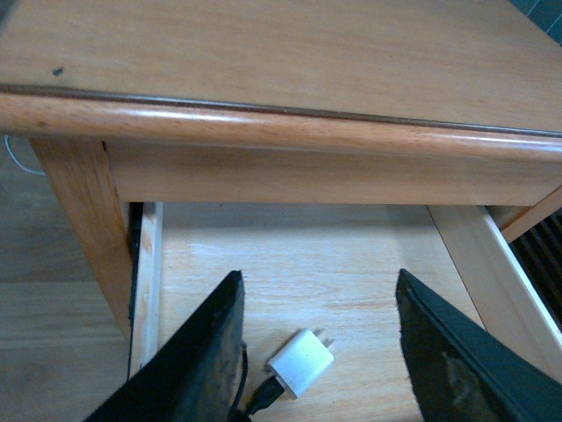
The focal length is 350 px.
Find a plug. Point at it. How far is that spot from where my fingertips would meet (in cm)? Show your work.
Where the fingertips would meet: at (311, 289), depth: about 10.2 cm
Plug: at (305, 356), depth: about 29.7 cm
Forward = object depth - fingertip depth = 29.7 - 10.2 = 19.5 cm
Right of the fingertips: about 1.2 cm
Down from the fingertips: about 9.8 cm
Straight-line distance = sqrt(forward^2 + right^2 + down^2) = sqrt(19.5^2 + 1.2^2 + 9.8^2) = 21.9 cm
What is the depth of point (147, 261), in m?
0.264
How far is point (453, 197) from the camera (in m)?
0.306
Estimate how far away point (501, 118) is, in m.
0.246
